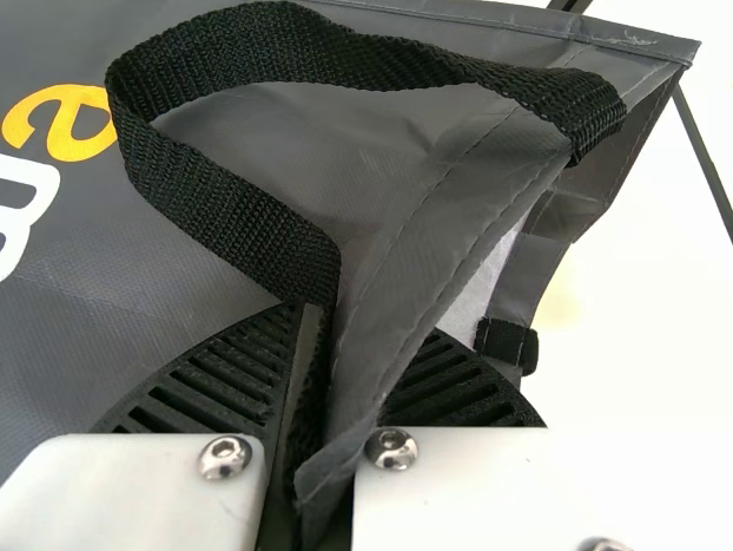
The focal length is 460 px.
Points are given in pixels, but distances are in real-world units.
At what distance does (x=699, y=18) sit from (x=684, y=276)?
0.340 m

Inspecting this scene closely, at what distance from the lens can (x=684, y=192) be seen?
447 millimetres

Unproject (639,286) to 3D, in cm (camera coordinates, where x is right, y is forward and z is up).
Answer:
(24.2, 40.5, -0.9)

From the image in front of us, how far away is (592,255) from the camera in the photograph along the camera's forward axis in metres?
0.406

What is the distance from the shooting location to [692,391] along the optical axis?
1.247ft

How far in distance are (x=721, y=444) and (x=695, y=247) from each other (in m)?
0.175

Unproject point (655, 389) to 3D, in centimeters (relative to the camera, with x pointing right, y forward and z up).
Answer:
(23.9, 37.6, -9.4)

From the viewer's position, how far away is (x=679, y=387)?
1.246 ft

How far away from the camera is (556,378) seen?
0.365 m

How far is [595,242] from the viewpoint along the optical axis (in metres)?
0.411

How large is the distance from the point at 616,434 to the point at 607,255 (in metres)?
0.153

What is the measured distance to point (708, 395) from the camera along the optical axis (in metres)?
0.381

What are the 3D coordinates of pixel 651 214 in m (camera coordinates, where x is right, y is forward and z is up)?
(0.271, 0.432, 0.058)

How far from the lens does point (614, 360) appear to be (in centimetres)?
37.8

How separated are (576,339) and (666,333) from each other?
0.087 meters

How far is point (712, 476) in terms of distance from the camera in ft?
1.180

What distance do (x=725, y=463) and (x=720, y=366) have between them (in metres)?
0.079

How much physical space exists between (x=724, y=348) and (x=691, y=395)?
0.194 feet
